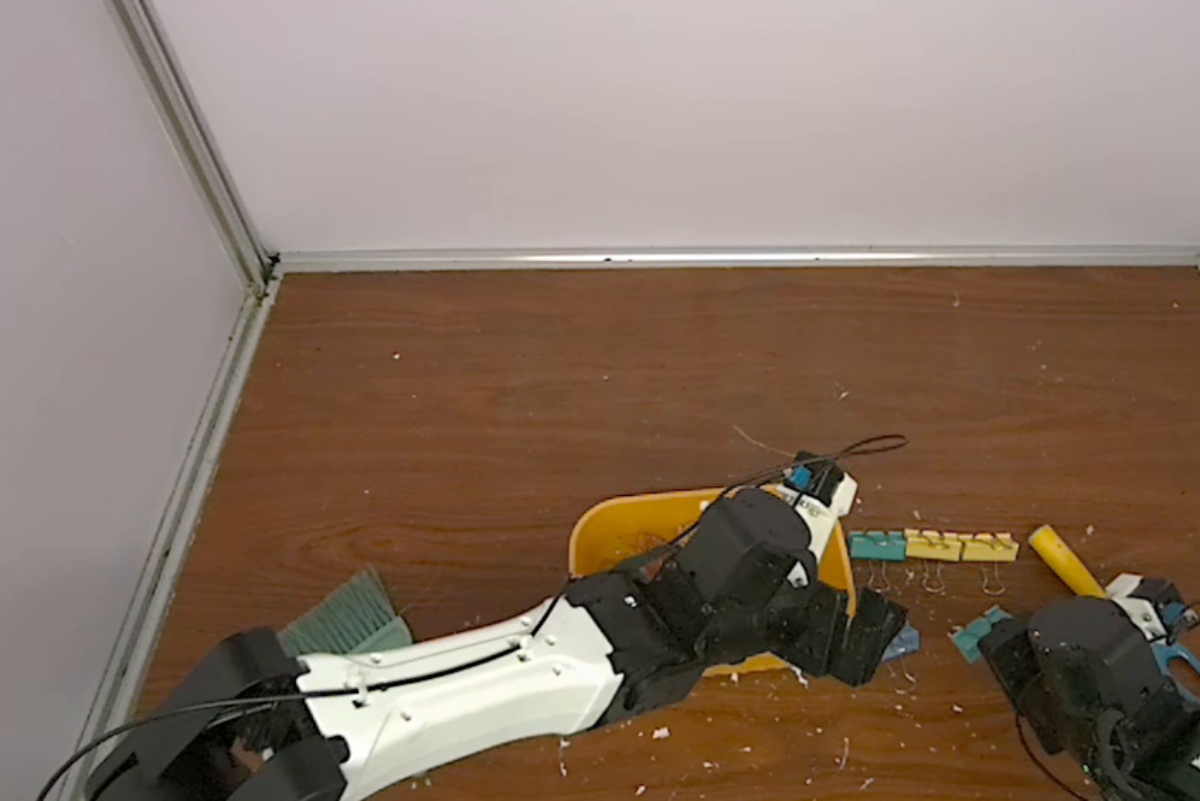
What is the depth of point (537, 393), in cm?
111.9
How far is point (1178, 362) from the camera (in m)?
1.163
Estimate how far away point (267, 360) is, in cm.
117.2
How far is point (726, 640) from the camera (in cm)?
66.6
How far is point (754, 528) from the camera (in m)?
0.632
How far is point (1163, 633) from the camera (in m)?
0.759
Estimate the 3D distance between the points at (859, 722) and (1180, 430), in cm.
48.5
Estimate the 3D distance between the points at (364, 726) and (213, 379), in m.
0.850
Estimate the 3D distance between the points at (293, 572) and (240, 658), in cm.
54.8
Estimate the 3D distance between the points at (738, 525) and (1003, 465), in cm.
52.6
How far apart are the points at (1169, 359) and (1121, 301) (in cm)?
9.2
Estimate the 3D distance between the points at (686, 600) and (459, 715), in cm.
17.6
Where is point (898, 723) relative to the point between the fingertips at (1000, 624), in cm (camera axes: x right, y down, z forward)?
-7.9, 9.2, 2.7
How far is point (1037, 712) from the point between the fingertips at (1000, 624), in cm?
12.7
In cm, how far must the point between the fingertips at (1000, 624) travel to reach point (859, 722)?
14.8
